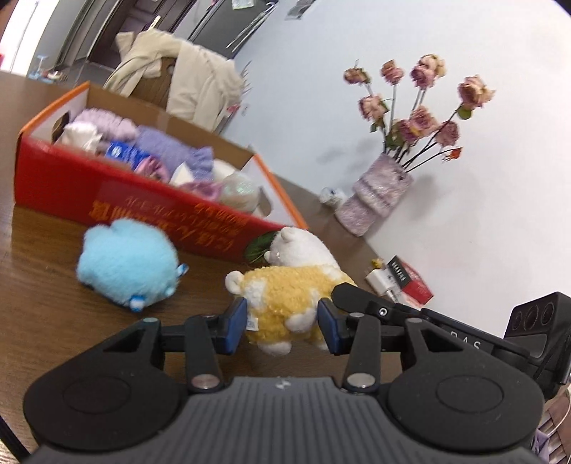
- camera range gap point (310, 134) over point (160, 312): 921 mm
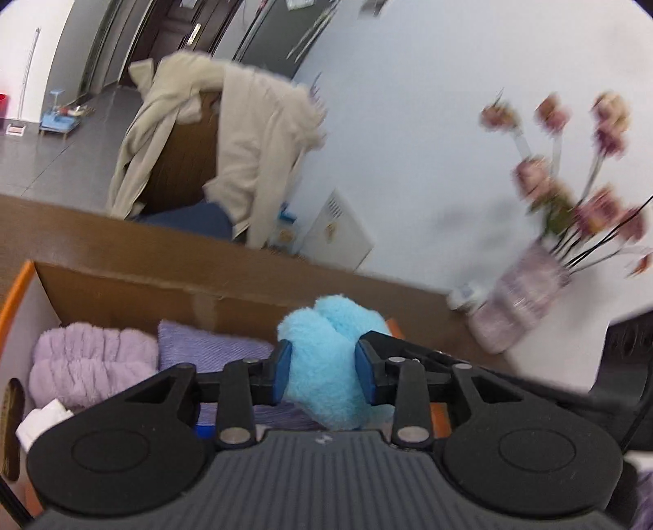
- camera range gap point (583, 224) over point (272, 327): 96 mm
